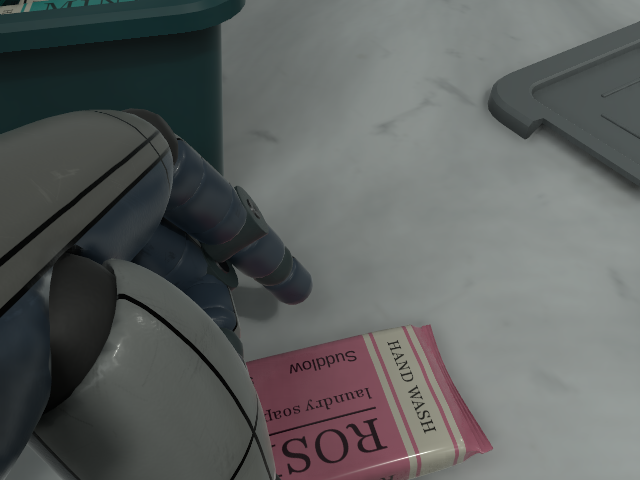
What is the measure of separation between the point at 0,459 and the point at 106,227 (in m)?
0.037

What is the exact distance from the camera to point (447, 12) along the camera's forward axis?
0.406 meters

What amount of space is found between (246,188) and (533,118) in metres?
0.145

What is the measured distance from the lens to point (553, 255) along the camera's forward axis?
252mm

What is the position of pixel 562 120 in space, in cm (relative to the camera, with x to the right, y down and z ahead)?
(11.9, -5.9, 30.0)

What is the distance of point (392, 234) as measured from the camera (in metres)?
0.263

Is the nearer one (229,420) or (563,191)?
(229,420)

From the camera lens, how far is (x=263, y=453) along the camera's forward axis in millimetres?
96

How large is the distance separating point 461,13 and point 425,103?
0.362ft

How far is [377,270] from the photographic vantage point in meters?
0.249

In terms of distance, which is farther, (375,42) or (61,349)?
(375,42)

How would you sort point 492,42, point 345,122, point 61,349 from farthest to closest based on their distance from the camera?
point 492,42
point 345,122
point 61,349

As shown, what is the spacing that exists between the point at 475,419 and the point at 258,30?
290 mm

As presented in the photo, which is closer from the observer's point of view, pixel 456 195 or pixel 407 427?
pixel 407 427

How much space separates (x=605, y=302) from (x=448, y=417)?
8.9 cm

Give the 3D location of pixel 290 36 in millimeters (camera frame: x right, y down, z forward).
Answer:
(-19, -129, 390)

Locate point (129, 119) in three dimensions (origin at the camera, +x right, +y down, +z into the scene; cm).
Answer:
(-3.6, -2.3, 11.7)

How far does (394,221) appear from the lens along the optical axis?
269 millimetres

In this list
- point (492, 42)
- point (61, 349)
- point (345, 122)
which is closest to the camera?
point (61, 349)

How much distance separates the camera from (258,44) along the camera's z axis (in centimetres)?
38.4

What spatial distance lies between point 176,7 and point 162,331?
0.136 m

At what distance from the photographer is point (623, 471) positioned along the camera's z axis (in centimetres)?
18.9

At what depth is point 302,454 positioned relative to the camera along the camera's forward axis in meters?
0.180
